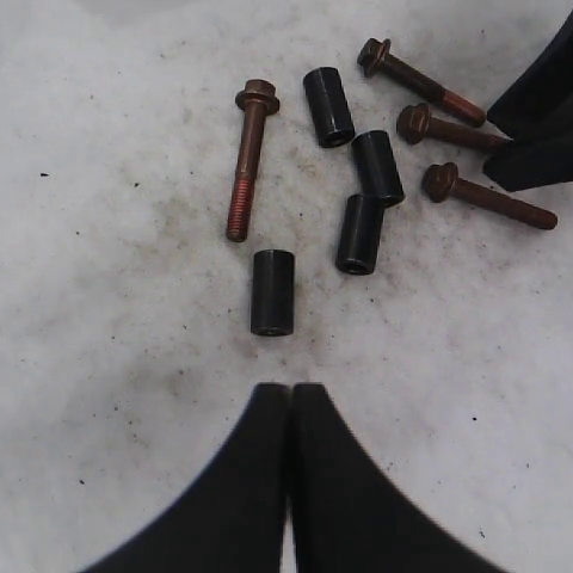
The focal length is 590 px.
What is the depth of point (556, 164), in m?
0.25
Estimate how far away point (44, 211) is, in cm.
23.5
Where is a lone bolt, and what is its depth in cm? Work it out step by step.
Location: (247, 156)
Endpoints: (249, 224), (258, 79)
Span in the image = √((258 − 249)² + (224 − 79)²) = 145 px
Real span ≈ 6.6 cm
Depth = focal length × real span / span in the image = 590 × 6.6 / 145 = 26.9 cm
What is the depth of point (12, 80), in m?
0.25
